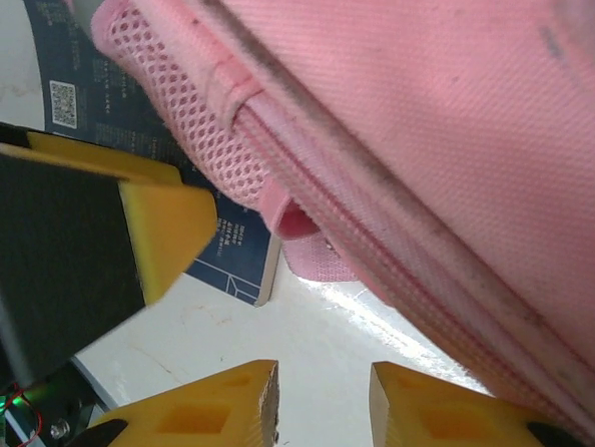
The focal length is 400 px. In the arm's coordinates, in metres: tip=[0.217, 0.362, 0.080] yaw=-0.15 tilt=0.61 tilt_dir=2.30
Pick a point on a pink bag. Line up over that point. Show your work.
Pink bag: at (442, 143)
Where the gripper would land: (405, 313)
Error right in the image ≈ 0.029 m
Error up in the image ≈ 0.052 m
Image right, in the arm's axes = (cos(yaw), sin(yaw)) = (cos(-0.15), sin(-0.15)) = (0.989, -0.149)
Image up, in the arm's axes = (-sin(yaw), cos(yaw)) = (0.149, 0.989)
Move = error right * image right + error up * image up = 0.029 * (0.989, -0.149) + 0.052 * (0.149, 0.989) = (0.036, 0.047) m
Goal = tip + move = (0.217, 0.362) + (0.036, 0.047) = (0.253, 0.409) m
Distance to move = sqrt(0.036^2 + 0.047^2) = 0.059 m
Lined up before moving (within 0.02 m)? 0.059 >= 0.02, so no
